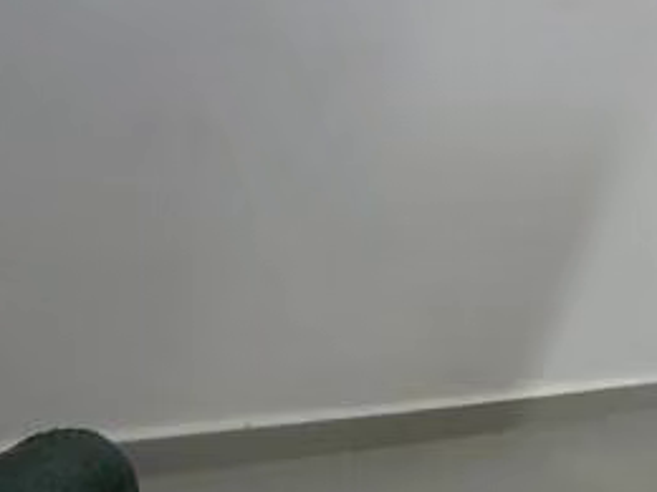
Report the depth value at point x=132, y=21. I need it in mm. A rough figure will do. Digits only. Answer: 891
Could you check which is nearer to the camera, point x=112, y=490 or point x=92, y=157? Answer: point x=112, y=490
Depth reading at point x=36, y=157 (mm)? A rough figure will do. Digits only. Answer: 914
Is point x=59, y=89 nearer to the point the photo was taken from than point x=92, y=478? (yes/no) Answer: no
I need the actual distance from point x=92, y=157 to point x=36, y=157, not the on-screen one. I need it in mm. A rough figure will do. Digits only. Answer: 48
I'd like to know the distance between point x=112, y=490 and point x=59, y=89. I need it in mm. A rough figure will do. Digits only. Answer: 839
